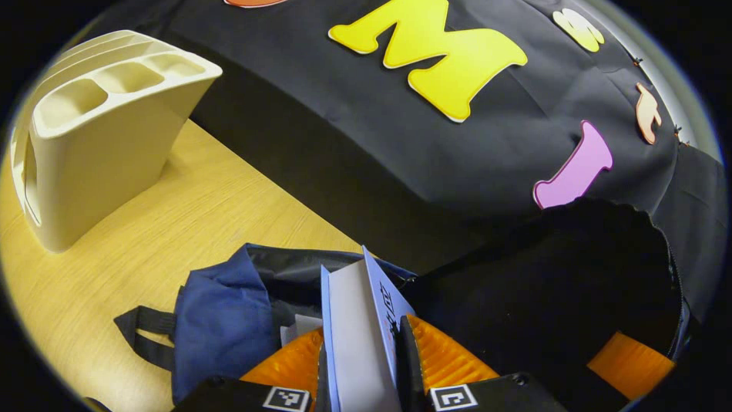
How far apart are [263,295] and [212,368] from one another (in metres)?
0.102

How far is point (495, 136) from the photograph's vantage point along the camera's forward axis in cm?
43.2

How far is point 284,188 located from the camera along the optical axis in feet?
1.605

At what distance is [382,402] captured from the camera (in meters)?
0.072

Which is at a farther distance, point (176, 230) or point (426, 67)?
point (426, 67)

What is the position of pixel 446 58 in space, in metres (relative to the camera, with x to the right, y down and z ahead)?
(0.160, -0.346, 0.392)

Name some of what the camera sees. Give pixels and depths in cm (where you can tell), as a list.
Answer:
- blue schoolbag (215,315): 15.6 cm
- cream bookshelf (99,130)
- pale blue book (359,376): 8.6 cm
- wooden table (199,206): 27.7 cm

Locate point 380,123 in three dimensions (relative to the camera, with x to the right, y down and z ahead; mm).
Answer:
(27, -179, 440)

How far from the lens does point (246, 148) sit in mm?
456

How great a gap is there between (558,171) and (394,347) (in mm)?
558

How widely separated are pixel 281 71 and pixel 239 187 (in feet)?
0.903

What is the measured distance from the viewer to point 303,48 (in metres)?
0.390

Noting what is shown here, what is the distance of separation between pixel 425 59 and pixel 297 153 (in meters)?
0.337

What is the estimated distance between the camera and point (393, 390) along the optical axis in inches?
3.01

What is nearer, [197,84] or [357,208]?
[197,84]

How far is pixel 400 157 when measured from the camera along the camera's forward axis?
0.452m

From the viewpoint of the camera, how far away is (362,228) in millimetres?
521

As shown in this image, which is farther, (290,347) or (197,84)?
(197,84)
